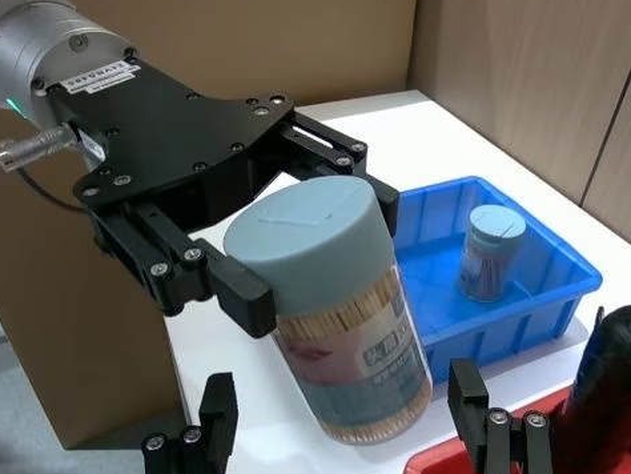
(1) How far into the scene is the surface at [116, 445], counting from the camera, in meters? Use a full sentence.
Solution: The camera is separated from the surface at [116, 445] by 1.043 meters.
(2) Find which of the surface at [378, 48] and the surface at [630, 89] lies farther from the camera. Use a full sentence.
Solution: Measured from the camera, the farther of the surface at [378, 48] and the surface at [630, 89] is the surface at [378, 48].
(3) Please compute the straight-line distance between the surface at [378, 48] and the surface at [60, 353]. Give it in meters. Use a full sentence.
Solution: The vector from the surface at [378, 48] to the surface at [60, 353] has a length of 0.726 meters.
(4) I'm wondering how far the surface at [0, 49] is from the surface at [72, 329]. Give it in meters. Use a full sentence.
Solution: The distance separating the surface at [72, 329] and the surface at [0, 49] is roughly 0.721 meters.
(5) is the surface at [72, 329] nearer to camera compared to the surface at [0, 49]
Solution: No
